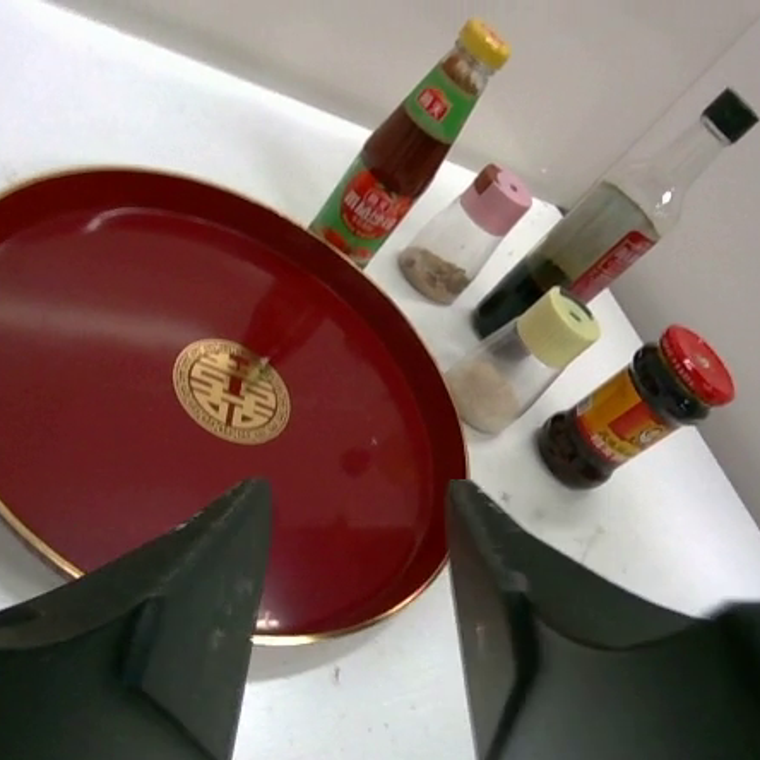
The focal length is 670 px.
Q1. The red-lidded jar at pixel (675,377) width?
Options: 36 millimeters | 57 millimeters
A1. 57 millimeters

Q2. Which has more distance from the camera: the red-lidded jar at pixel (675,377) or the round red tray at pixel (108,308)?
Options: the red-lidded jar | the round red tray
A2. the red-lidded jar

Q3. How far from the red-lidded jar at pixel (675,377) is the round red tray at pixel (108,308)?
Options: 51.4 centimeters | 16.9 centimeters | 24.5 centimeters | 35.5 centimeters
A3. 35.5 centimeters

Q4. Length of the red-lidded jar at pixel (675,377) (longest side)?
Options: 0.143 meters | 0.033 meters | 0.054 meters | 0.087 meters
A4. 0.143 meters

